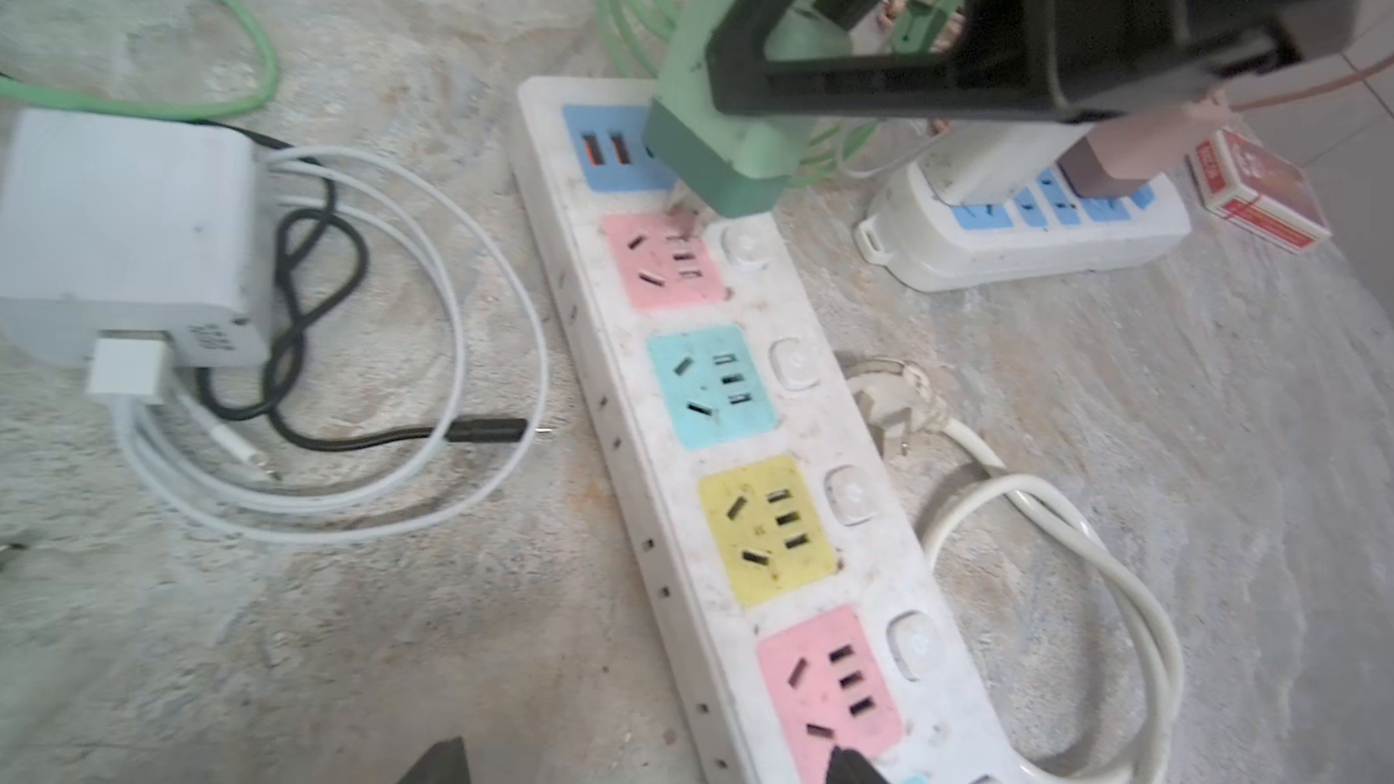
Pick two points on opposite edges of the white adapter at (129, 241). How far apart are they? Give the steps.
Physical size ≈ 5.2 cm
Opposite edges: (122, 332), (140, 119)
Size in pixels = √((140 - 122)² + (332 - 119)²) = 214 px
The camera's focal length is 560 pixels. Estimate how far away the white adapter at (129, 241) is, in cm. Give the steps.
Distance = focal length × physical size / size in pixels = 560 × 5.2 / 214 = 13.6 cm
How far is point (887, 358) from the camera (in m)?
0.23
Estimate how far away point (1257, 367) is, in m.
0.33
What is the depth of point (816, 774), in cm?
13.6
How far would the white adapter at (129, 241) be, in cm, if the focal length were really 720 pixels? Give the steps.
Distance = focal length × physical size / size in pixels = 720 × 5.2 / 214 = 17.5 cm
